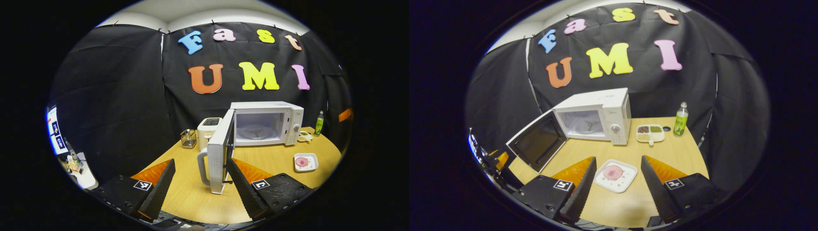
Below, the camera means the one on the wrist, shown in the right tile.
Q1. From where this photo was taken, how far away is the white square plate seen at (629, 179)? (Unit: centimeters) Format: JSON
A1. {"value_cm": 28.0}

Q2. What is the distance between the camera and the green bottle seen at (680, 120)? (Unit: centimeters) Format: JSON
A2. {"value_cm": 42.6}

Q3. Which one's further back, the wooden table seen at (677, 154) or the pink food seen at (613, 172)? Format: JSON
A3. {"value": "wooden table"}

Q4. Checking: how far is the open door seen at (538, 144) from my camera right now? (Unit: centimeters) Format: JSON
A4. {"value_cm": 36.4}

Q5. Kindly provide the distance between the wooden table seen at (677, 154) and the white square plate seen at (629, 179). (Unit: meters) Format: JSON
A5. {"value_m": 0.255}

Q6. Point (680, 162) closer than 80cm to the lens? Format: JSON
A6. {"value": true}

